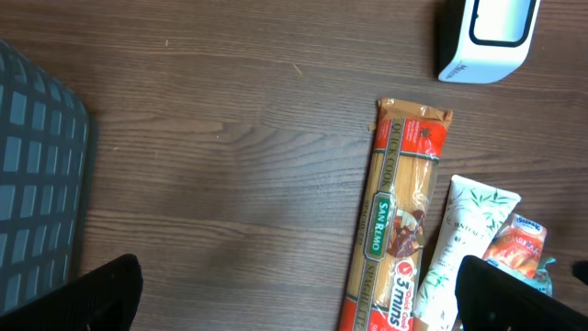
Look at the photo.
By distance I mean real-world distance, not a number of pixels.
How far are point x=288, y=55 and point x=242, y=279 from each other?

29.5 cm

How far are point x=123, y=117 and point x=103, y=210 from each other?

11.8 cm

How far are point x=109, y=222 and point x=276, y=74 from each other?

27.9 cm

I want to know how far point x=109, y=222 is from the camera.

36.4 cm

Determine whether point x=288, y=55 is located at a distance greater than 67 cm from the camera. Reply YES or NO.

NO

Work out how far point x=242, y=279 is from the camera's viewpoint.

36.9 cm

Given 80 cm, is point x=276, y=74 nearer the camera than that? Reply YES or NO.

YES

